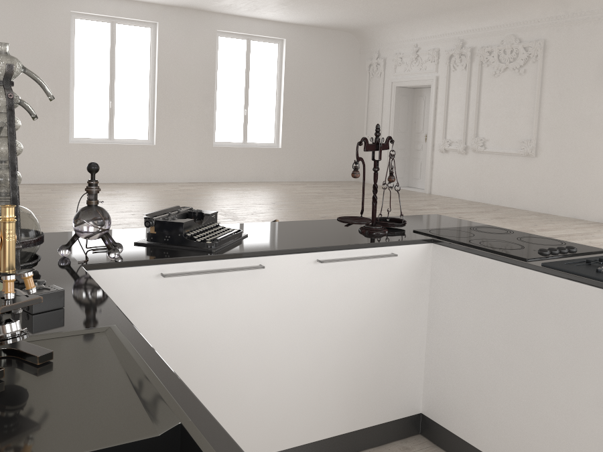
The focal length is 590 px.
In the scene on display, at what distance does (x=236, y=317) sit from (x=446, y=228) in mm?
1180

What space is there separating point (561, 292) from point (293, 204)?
27.3 feet

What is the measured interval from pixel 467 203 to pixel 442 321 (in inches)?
373

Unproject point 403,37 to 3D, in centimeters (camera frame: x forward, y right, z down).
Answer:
(1358, 238, -441)

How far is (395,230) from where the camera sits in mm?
2753

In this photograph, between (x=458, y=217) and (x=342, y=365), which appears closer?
(x=342, y=365)

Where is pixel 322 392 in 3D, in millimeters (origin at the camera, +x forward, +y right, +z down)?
(2403, 83, 656)

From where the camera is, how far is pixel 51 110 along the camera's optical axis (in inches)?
455

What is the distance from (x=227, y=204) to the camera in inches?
390

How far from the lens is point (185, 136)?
1306 centimetres

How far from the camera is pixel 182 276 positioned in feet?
6.61

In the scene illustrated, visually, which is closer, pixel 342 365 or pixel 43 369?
pixel 43 369

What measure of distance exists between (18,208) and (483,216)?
29.9ft

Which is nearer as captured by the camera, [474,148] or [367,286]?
[367,286]

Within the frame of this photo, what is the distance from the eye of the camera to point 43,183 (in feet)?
38.4

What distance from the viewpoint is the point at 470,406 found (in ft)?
8.06

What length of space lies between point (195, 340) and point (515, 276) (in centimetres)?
118

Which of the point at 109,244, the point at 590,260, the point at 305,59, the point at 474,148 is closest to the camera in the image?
the point at 109,244

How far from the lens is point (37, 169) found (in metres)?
11.6

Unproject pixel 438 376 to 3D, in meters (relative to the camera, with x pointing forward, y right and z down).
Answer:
(2.60, 0.58, 0.64)

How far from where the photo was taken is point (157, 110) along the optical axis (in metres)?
12.6

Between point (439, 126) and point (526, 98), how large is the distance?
2279 mm

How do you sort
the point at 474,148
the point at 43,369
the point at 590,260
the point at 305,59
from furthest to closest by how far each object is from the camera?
1. the point at 305,59
2. the point at 474,148
3. the point at 590,260
4. the point at 43,369
